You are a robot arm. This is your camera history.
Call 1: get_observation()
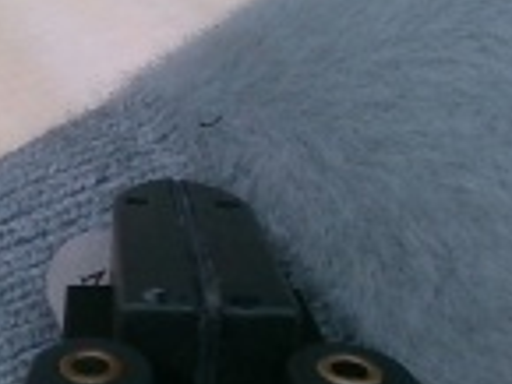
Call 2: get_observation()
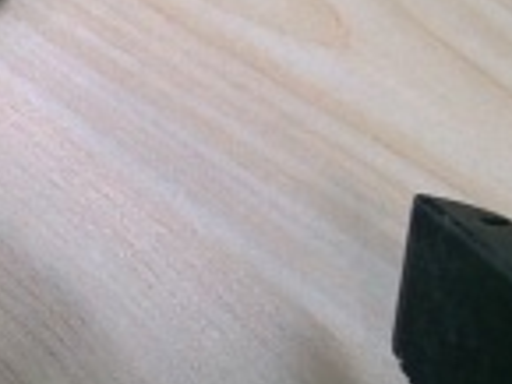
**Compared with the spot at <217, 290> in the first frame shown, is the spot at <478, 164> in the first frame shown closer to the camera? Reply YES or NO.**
NO

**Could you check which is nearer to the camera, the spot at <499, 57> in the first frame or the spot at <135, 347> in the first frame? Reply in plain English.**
That's the spot at <135, 347> in the first frame.

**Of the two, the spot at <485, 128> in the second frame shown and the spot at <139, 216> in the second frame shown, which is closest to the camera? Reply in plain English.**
The closer one is the spot at <139, 216> in the second frame shown.

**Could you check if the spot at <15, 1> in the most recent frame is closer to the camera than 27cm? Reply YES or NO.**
YES

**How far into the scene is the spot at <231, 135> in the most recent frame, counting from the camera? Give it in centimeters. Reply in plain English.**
The spot at <231, 135> in the most recent frame sits about 13.9cm away.

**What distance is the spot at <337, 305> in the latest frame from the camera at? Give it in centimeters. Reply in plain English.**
Somewhere near 12.9cm.

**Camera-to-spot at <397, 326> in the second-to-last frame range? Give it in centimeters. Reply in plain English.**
Looks like 11.2cm.

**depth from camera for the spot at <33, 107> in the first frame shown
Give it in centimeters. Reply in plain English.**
It's 14.5cm away.

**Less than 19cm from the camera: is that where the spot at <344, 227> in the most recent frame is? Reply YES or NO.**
YES

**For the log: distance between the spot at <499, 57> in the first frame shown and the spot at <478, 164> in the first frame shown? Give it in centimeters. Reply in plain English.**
The distance is about 2.1cm.

